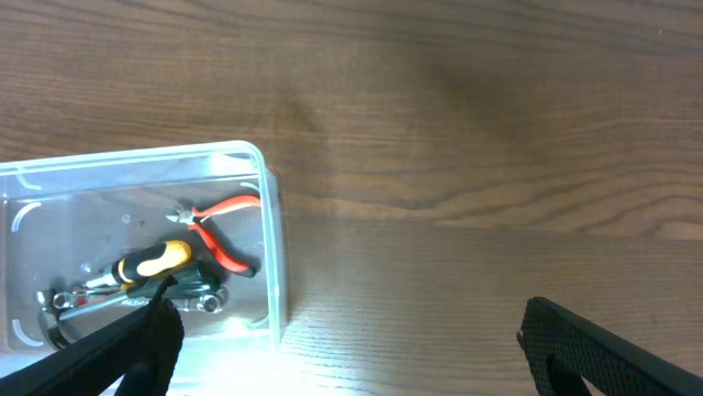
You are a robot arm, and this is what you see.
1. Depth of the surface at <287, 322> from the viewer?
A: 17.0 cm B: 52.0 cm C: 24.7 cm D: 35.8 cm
D
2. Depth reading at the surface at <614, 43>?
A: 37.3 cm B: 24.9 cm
A
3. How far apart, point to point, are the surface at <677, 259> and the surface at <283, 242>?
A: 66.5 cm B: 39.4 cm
B
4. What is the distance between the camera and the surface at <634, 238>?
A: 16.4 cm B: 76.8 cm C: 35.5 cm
C
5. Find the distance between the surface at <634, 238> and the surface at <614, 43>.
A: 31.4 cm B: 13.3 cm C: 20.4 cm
C
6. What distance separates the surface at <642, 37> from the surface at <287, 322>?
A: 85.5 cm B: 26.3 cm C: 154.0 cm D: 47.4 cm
D
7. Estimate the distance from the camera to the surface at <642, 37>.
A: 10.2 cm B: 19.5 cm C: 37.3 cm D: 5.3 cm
C
